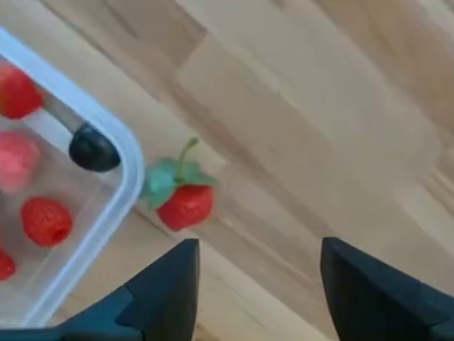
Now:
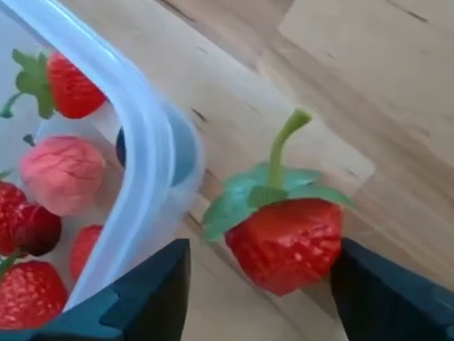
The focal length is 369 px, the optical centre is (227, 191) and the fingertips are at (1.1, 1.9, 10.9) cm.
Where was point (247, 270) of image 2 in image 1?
[166, 221]
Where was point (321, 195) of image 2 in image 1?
[206, 183]
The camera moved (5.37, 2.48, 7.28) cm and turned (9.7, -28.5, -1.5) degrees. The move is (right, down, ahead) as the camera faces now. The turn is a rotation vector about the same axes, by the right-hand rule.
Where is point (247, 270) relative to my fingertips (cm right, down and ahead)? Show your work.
Same point in image 1: (166, 221)
Lens distortion: small
Corrected for the turn = (166, 221) rotated by (-9.7, 28.5, 1.5) degrees = (355, 290)
Parallax in x = 355 - 247 = 108 px
Pixels from centre = 355 - 227 = 128 px
Depth = (focal length × move right - pixels from centre × move ahead) / parallax = (369 × 5.37 - 128 × 7.28) / 108 = (1981.53 - 931.84) / 108 = 1049.69 / 108 = 9.7 cm
Right of the camera = (x - centre x) × depth / focal length = (247 - 227) × 9.7 / 369 = 0.5 cm
Down from the camera = (y - centre y) × depth / focal length = (270 - 191) × 9.7 / 369 = 2.1 cm
Offset = (right, down, depth) - fingertips = (0.5, 2.1, 9.7) - (1.1, 1.9, 10.9) = (-0.6, 0.2, -1.2) cm
Is that point where the fingertips would close? yes
